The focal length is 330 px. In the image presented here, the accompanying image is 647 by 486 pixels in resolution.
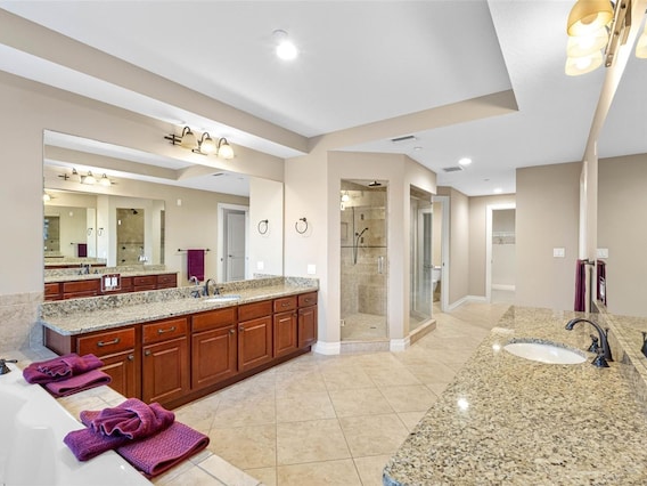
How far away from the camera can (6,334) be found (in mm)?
2129

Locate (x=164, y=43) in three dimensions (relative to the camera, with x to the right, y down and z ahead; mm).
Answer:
(-1053, -1320, 2178)

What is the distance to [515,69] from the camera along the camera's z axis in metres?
2.09

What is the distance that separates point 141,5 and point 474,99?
2.60m

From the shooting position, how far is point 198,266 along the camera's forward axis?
3593 mm

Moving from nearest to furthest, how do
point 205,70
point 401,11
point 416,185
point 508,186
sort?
1. point 401,11
2. point 205,70
3. point 416,185
4. point 508,186

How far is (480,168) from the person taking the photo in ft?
15.5

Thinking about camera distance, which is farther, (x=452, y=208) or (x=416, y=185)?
(x=452, y=208)

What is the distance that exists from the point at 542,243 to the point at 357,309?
2.70 m

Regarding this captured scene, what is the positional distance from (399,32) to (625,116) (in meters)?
1.30

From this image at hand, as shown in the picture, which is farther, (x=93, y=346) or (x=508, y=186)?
(x=508, y=186)

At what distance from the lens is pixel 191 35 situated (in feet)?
6.90

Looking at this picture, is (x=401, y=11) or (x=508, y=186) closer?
(x=401, y=11)

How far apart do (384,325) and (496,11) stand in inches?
140

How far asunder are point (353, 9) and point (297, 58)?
602mm

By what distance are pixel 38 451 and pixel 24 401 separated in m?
0.36

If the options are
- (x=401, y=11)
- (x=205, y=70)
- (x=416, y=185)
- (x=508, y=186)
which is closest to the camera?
(x=401, y=11)

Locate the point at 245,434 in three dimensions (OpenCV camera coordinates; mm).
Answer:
(-555, 1362, 2336)

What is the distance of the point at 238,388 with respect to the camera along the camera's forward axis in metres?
3.06

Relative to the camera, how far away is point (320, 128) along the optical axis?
3739 mm

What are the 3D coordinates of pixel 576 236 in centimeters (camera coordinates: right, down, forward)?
(327, -8, 418)

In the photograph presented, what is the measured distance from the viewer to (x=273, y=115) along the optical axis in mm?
3371

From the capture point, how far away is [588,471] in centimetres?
74
